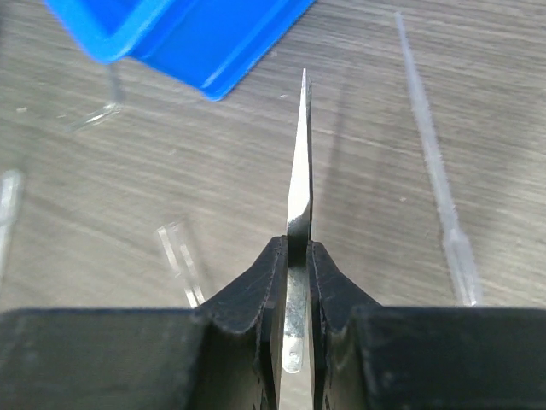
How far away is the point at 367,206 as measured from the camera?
19.5 cm

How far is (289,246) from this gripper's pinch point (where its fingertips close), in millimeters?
10

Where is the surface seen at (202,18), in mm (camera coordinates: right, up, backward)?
(-30, 80, -161)

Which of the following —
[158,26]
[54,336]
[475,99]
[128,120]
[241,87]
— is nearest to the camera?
[54,336]

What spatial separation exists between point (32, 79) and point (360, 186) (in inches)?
9.54

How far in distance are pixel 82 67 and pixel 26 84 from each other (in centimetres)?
5.0

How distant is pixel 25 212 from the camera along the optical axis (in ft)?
0.916

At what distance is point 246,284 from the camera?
96 mm

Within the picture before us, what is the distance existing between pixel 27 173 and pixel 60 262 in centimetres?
6.8

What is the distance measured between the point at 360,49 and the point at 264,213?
10.4 cm

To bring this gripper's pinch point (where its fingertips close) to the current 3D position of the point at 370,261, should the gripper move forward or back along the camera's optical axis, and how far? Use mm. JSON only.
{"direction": "forward", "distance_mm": 46}

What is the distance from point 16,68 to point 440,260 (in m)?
0.312

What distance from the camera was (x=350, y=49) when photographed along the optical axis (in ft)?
0.642

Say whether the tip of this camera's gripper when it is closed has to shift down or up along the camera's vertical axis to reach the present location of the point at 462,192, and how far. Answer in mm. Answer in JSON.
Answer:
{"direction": "up", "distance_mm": 24}

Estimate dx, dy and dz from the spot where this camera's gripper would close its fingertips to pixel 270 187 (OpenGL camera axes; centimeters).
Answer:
(-1.1, 2.7, -6.5)

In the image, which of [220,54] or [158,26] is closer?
[158,26]

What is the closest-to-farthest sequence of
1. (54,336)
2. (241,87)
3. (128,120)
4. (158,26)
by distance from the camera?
1. (54,336)
2. (158,26)
3. (241,87)
4. (128,120)

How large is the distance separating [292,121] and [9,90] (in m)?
0.216

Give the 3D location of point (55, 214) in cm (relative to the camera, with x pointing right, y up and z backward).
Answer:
(-15.2, -0.7, -27.0)

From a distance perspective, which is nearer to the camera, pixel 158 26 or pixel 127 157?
pixel 158 26

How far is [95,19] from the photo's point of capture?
0.484 ft

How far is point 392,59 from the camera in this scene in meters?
0.188

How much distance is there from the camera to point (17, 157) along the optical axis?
28.0 centimetres

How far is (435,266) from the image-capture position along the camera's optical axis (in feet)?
0.602

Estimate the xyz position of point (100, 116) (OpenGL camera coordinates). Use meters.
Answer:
(-0.113, 0.058, -0.253)

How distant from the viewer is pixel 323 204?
203 millimetres

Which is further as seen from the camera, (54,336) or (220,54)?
(220,54)
